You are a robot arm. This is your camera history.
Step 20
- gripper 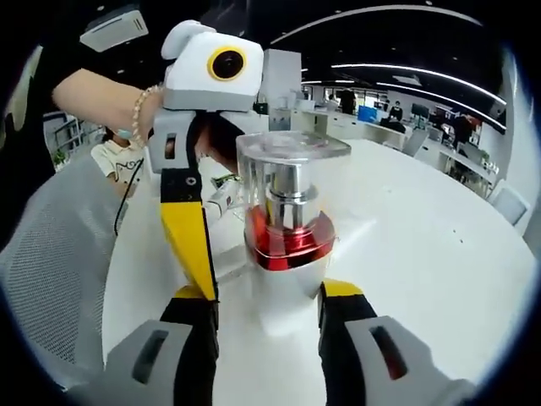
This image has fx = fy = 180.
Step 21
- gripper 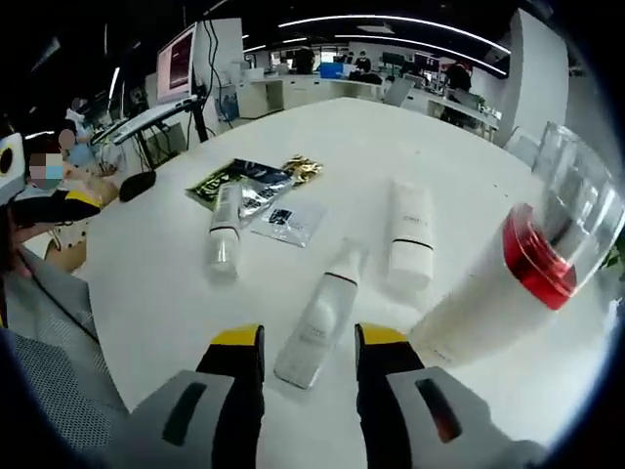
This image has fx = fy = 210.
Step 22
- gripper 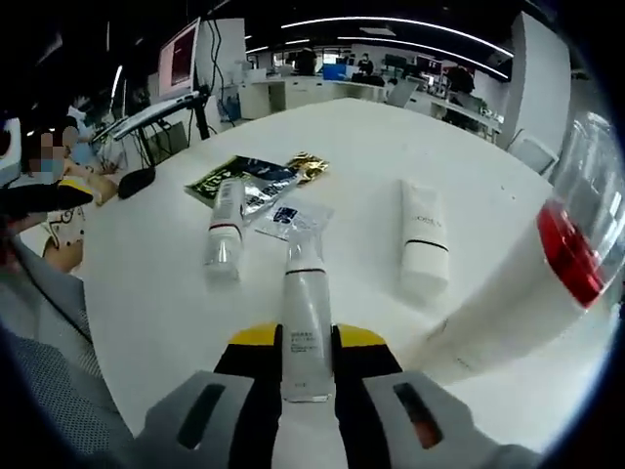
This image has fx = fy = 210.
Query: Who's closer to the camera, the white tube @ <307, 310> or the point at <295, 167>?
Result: the white tube @ <307, 310>
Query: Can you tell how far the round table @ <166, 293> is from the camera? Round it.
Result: roughly 0.16 m
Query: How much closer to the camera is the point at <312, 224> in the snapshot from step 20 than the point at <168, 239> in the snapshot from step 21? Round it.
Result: 0.15 m
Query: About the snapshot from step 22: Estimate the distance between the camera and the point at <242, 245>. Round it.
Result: roughly 0.19 m
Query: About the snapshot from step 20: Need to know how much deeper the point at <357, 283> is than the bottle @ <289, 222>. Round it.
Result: roughly 0.11 m
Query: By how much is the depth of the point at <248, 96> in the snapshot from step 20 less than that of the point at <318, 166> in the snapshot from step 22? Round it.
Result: 0.16 m
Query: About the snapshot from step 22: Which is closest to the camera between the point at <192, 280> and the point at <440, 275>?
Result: the point at <440, 275>
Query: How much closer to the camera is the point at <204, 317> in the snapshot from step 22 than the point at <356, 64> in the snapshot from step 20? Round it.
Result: 3.40 m
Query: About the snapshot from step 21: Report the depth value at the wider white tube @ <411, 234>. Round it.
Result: roughly 0.18 m
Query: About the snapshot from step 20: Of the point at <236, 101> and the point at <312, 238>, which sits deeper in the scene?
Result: the point at <236, 101>
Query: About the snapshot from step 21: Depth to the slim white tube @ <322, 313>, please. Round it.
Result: roughly 0.13 m
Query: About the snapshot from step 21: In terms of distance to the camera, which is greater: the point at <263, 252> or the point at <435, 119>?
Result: the point at <435, 119>
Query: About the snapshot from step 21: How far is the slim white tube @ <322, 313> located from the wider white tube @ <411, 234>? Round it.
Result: roughly 0.11 m
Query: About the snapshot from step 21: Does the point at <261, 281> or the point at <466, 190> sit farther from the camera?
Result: the point at <466, 190>
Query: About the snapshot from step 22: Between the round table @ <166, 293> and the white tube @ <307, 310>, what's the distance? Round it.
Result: roughly 0.14 m
